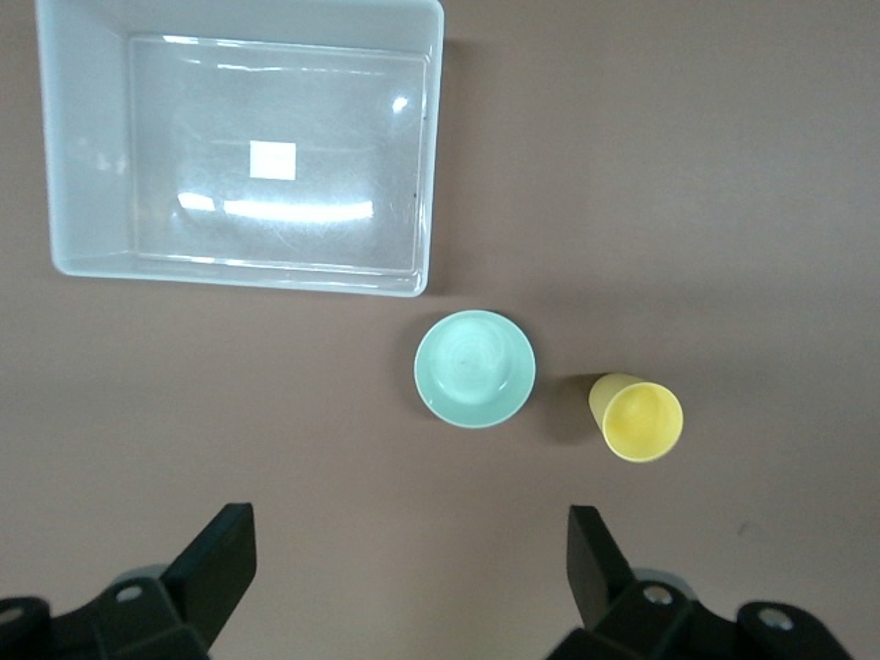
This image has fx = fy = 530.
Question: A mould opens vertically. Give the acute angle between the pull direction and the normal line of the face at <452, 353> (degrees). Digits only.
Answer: 1

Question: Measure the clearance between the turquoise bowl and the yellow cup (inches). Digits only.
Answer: 2.4

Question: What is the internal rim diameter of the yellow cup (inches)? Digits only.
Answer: 2.8

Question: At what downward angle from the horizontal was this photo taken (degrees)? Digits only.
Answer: 81

